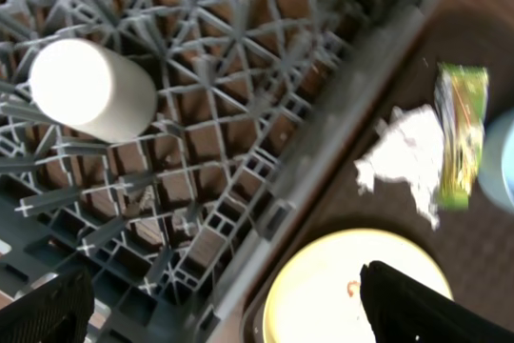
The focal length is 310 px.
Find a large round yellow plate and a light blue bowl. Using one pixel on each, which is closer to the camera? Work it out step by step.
Large round yellow plate: pixel (313, 310), depth ~ 31.3 cm
Light blue bowl: pixel (502, 167), depth ~ 27.4 cm
Depths: 27.4 < 31.3
Answer: light blue bowl
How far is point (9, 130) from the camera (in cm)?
29.1
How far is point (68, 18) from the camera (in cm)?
29.1
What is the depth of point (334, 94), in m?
0.259
